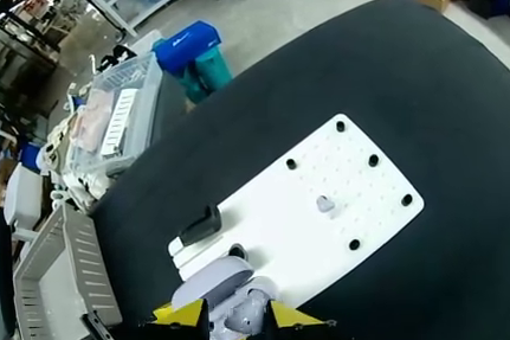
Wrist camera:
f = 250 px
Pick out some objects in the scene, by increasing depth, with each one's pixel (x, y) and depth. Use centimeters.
- small gray plastic part: [221, 277]; 11.2 cm
- white perforated board: [328, 204]; 23.9 cm
- small gray plastic part: [324, 205]; 24.0 cm
- clear plastic bin: [143, 74]; 66.3 cm

